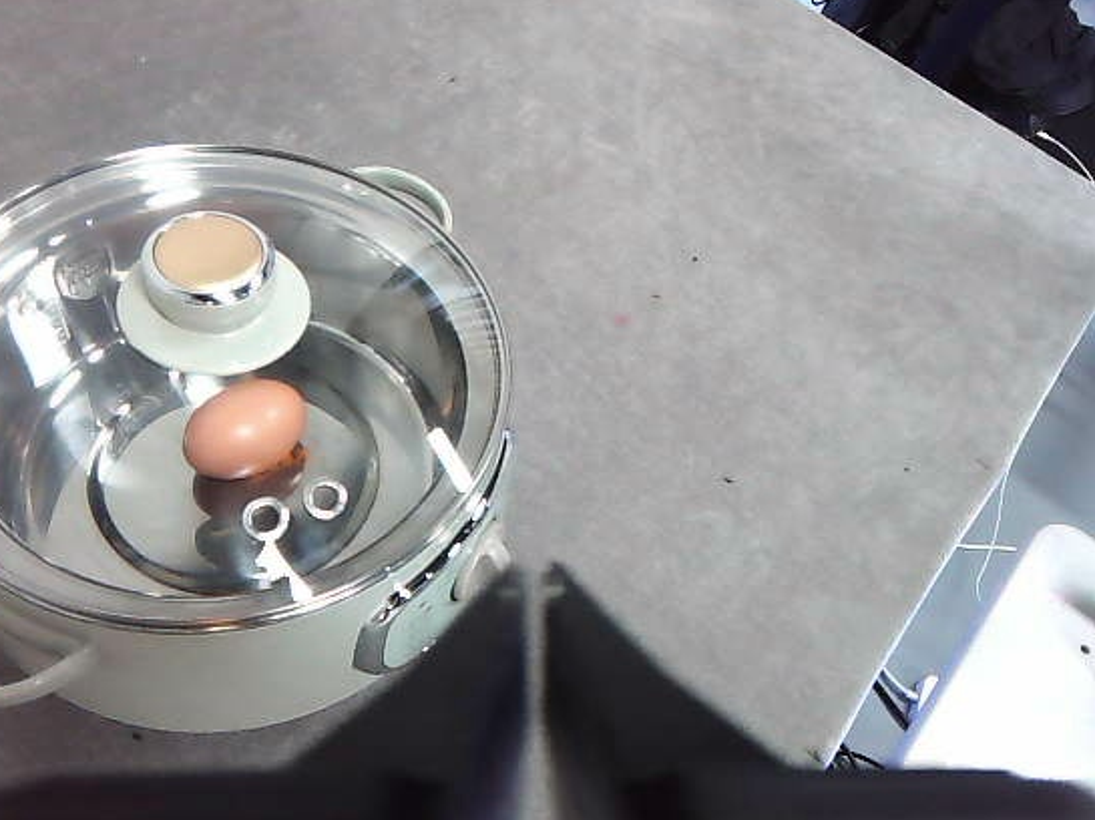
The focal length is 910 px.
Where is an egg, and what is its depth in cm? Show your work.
Location: (248, 429)
Edge pixels: (182, 450), (306, 408)
Size in the image = √((306 - 182)² + (450 - 408)²) = 131 px
True size ≈ 5.7 cm
Distance = focal length × true size / size in the image = 910 × 5.7 / 131 = 39.6 cm
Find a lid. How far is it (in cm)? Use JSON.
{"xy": [39, 408], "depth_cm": 40.6}
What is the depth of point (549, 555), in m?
0.504
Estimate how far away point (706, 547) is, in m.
0.524
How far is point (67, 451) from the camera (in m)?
0.426
